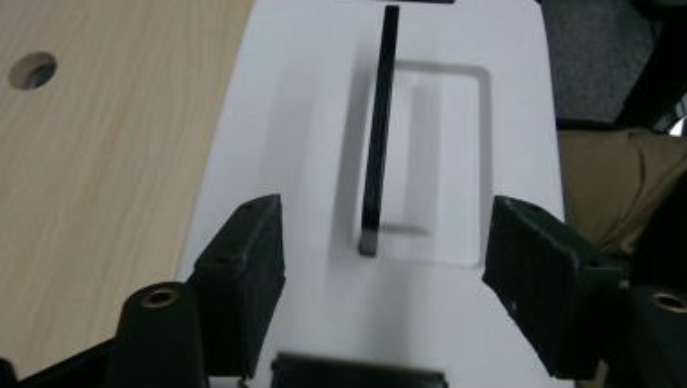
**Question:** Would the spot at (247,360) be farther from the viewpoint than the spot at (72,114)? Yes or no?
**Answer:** No

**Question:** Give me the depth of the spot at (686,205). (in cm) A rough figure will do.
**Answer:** 36 cm

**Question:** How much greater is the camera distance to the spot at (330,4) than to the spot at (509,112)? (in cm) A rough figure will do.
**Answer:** 3 cm

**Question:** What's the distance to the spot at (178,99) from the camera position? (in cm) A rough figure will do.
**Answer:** 39 cm

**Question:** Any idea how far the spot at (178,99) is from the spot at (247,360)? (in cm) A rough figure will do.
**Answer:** 37 cm

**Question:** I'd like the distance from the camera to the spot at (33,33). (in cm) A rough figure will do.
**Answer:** 44 cm

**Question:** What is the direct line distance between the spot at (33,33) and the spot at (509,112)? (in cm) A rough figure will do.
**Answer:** 51 cm

